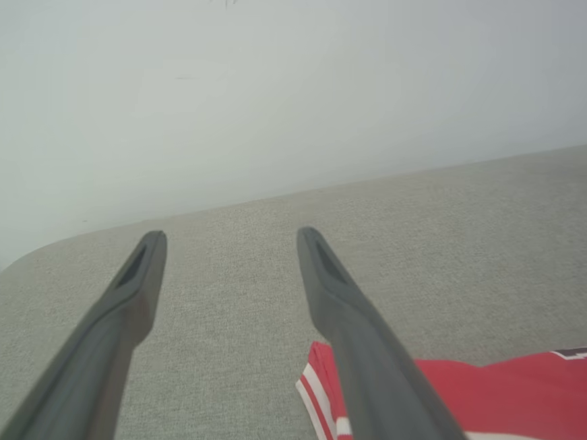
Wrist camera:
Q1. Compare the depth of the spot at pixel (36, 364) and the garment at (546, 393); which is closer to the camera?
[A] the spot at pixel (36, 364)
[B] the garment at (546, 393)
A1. B

